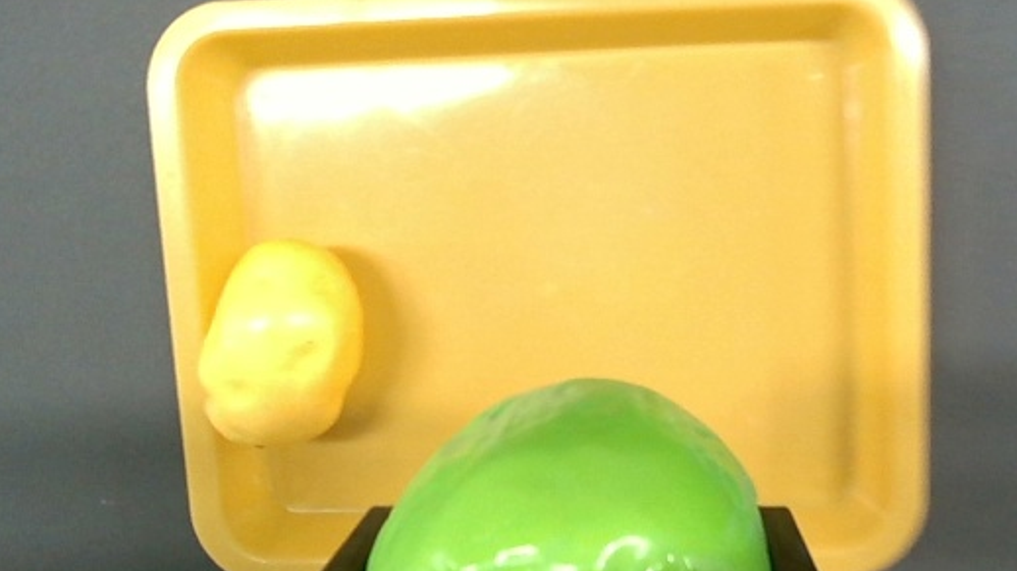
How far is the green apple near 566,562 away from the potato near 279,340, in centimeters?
22.3 cm or so.
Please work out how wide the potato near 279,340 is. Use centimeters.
About 6.0 cm across.
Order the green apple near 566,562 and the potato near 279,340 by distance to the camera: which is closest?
The green apple sits closer.
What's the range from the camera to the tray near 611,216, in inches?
About 13.6 in from the camera.
